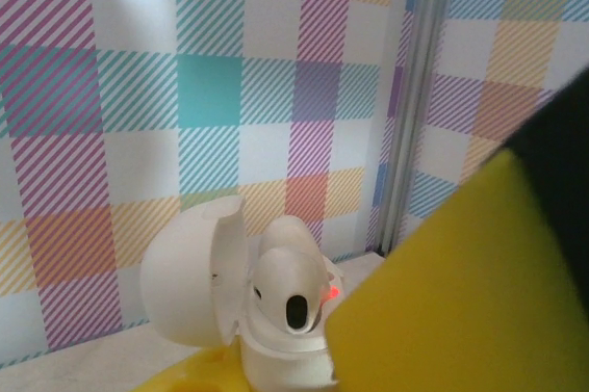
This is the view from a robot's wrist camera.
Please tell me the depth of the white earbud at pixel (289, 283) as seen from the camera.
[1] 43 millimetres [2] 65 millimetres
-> [2] 65 millimetres
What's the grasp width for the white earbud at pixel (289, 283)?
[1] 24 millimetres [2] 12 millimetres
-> [2] 12 millimetres
